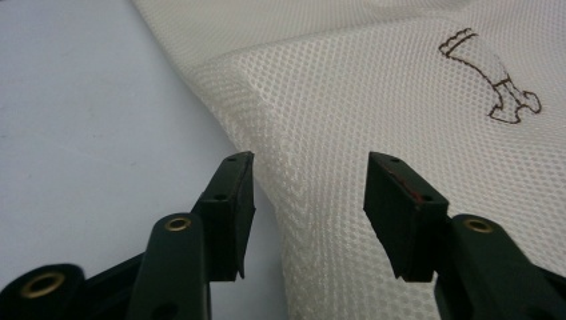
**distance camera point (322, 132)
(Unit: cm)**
15.2

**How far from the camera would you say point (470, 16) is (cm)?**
24.1

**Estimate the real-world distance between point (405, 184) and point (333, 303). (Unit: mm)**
47

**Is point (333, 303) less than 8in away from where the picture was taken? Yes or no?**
yes

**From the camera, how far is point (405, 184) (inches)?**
3.1

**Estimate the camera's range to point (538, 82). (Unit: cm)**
21.4

